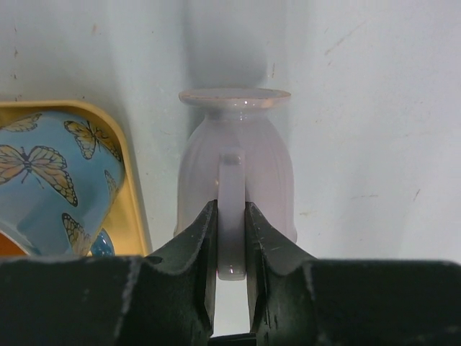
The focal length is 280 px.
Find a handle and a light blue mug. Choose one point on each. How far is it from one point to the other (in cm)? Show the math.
Handle: pixel (231, 179), depth ~ 15.8 cm
Light blue mug: pixel (63, 169), depth ~ 14.1 cm
Offset in the image plane ~ 8.5 cm
Depth offset = 15.8 - 14.1 = 1.7 cm
Total distance = sqrt(offset in the image plane**2 + depth offset**2) = sqrt(8.5**2 + 1.7**2) = 8.7 cm
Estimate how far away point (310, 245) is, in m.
0.272
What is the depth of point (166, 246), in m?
0.087
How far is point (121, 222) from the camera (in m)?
0.239
